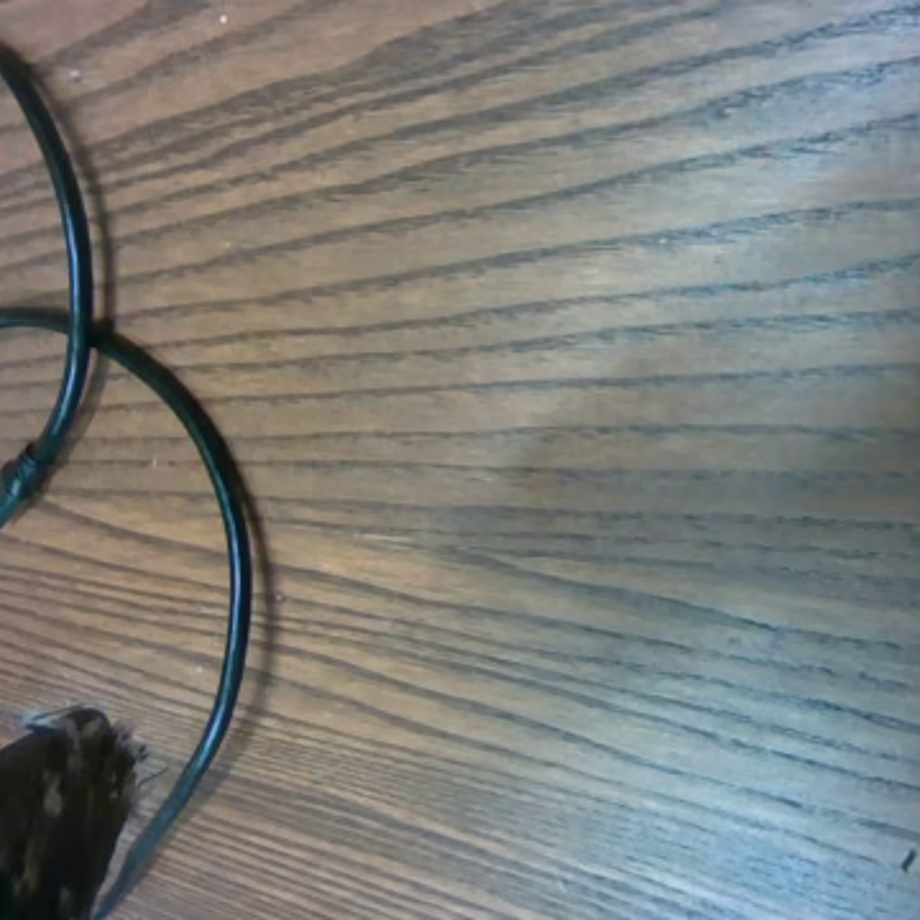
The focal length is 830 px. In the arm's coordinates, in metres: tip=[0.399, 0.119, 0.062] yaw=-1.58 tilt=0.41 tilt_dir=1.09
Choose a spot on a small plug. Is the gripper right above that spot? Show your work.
Small plug: at (14, 484)
Where the gripper would land: (683, 559)
Offset right in the picture ≈ -0.181 m
Offset up in the picture ≈ -0.006 m (measured parallel to the ground, though from here the point appears above the landing spot)
Picture right, in the arm's axes = (cos(yaw), sin(yaw)) = (cos(-1.58), sin(-1.58)) = (-0.009, -1.000)
Picture up, in the arm's axes = (-sin(yaw), cos(yaw)) = (1.000, -0.009)
Move = offset right × picture right + offset up × picture up = -0.181 × (-0.009, -1.000) + (-0.006) × (1.000, -0.009) = (-0.004, 0.181) m
Target = tip + move = (0.399, 0.119) + (-0.004, 0.181) = (0.395, 0.300) m
Distance to move = √((-0.004)² + 0.181²) = 0.181 m
Lined up (within 0.02 m)? 0.181 ≥ 0.02, so no
